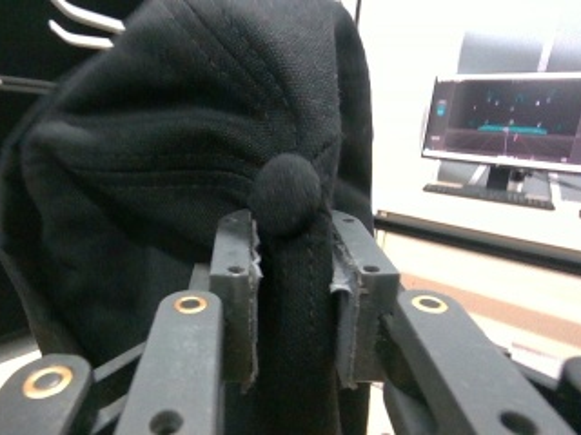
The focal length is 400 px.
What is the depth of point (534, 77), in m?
1.415
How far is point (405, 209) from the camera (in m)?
1.259
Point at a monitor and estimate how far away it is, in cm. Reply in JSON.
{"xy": [525, 122], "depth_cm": 145.3}
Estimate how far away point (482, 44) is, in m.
1.738
